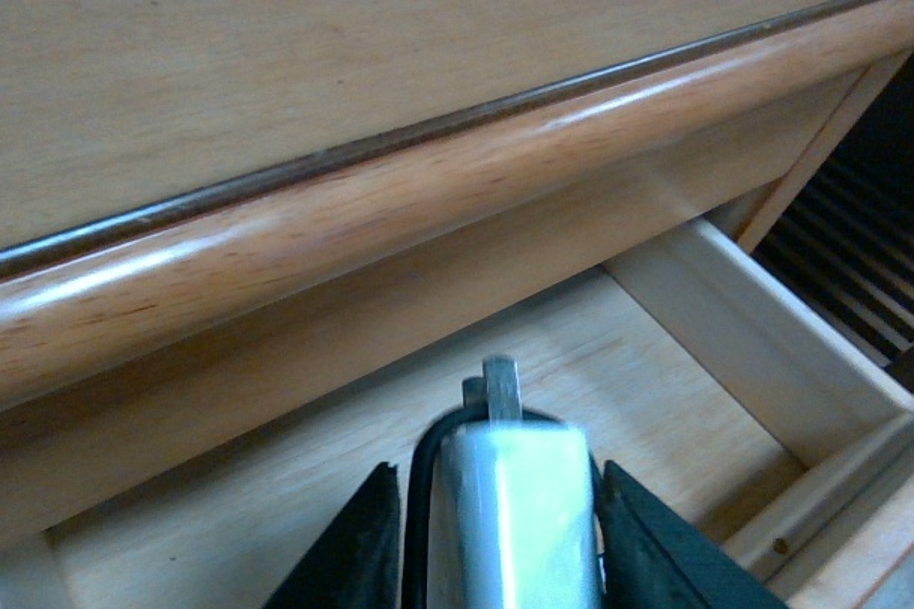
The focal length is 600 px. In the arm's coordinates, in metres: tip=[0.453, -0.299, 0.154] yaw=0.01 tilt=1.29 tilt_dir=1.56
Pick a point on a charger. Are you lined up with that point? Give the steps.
Charger: at (516, 588)
Spot straight below the gripper: (485, 496)
Gap right in the image ≈ 0.001 m
Gap up in the image ≈ -0.020 m
Image right, in the arm's axes = (cos(yaw), sin(yaw)) = (cos(0.01), sin(0.01)) = (1.000, 0.010)
Image up, in the arm's axes = (-sin(yaw), cos(yaw)) = (-0.010, 1.000)
Move = gap right * image right + gap up * image up = 0.001 * (1.000, 0.010) + (-0.020) * (-0.010, 1.000) = (0.001, -0.020) m
Target = tip + move = (0.453, -0.299) + (0.001, -0.020) = (0.454, -0.319) m
Length of the move = sqrt(0.001^2 + (-0.020)^2) = 0.02002 m
Lined up (within 0.02 m)? 0.02002 >= 0.02, so no
